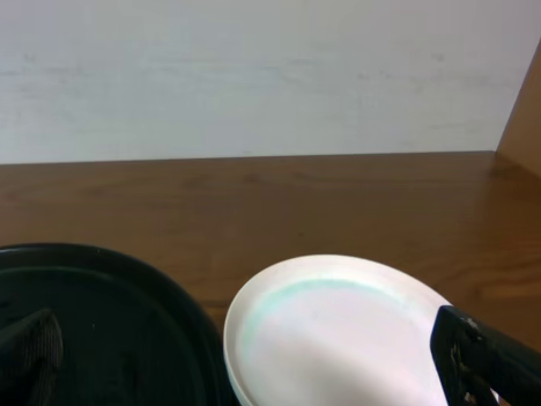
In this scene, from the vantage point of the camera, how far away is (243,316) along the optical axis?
303 mm

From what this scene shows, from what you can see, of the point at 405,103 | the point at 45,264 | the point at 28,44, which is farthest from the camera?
the point at 405,103

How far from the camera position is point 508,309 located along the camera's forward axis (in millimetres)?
362

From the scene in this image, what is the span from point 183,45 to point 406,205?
379mm

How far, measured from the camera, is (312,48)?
555mm

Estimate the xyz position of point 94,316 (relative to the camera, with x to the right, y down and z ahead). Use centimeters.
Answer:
(-15.2, 9.8, 31.0)

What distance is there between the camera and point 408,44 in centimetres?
57.9

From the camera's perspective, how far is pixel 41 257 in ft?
1.169

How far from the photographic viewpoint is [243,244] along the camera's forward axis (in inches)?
16.53

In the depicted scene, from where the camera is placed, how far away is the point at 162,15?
0.496 meters

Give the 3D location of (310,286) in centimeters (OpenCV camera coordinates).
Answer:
(3.6, 7.6, 34.8)

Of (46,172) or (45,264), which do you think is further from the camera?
(46,172)

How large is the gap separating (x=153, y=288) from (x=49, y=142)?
1.190ft

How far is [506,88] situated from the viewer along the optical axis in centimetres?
64.5

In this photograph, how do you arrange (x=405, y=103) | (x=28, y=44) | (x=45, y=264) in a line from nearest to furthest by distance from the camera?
(x=45, y=264) < (x=28, y=44) < (x=405, y=103)

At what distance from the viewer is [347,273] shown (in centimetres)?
35.3

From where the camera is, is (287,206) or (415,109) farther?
(415,109)

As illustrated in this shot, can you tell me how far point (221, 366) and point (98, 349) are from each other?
0.329ft

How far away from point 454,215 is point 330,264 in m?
0.241

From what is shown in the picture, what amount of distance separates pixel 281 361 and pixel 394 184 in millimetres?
367

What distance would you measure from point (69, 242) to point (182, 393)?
233 millimetres

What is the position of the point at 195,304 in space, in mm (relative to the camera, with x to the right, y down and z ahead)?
(-64, 86, 314)
